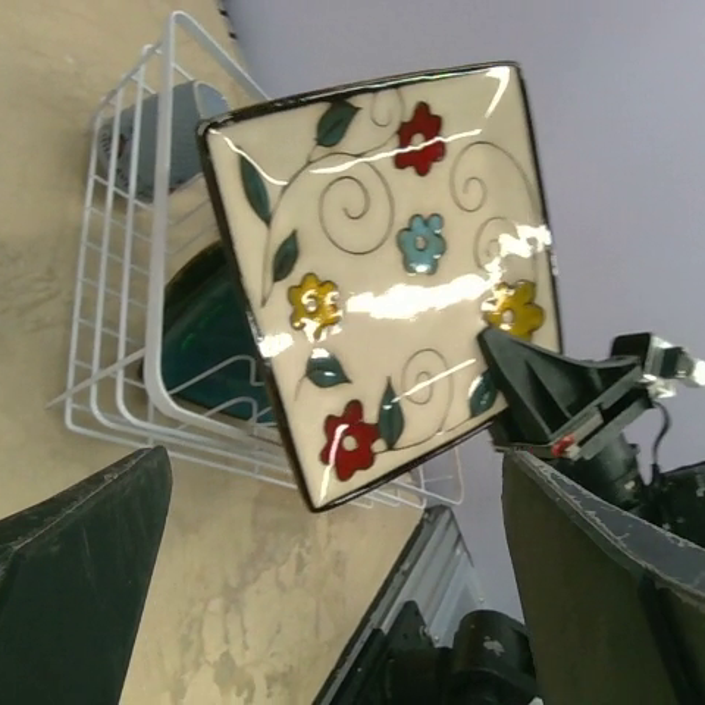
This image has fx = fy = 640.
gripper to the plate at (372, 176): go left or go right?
right
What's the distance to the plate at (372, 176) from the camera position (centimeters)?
~33.4 cm
